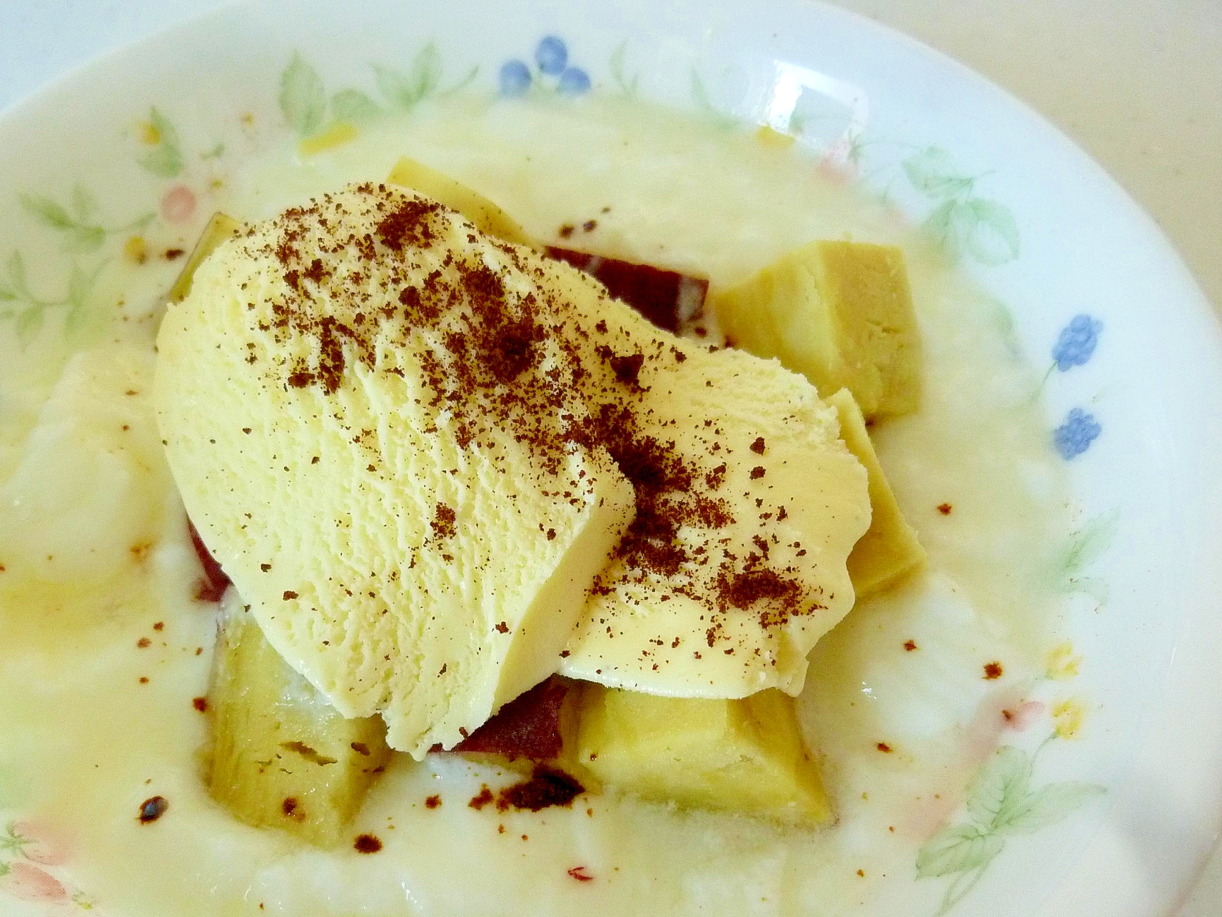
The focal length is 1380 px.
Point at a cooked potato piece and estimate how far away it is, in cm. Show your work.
Position in the image: (284, 741)
Edges: (224, 604), (344, 835)
Size in pixels = sqrt((344 - 224)**2 + (835 - 604)**2) = 260 px
Real size ~ 3.2 cm
Distance from the camera = focal length * real size / size in pixels = 1380 * 3.2 / 260 = 17.0 cm
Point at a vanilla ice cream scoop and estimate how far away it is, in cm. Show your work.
Position in the image: (387, 458)
Edges: (288, 210), (494, 707)
Size in pixels = sqrt((494 - 288)**2 + (707 - 210)**2) = 538 px
Real size ~ 6.6 cm
Distance from the camera = focal length * real size / size in pixels = 1380 * 6.6 / 538 = 16.9 cm
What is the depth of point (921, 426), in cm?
19.0
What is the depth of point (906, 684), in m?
0.17
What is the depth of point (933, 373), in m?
0.19
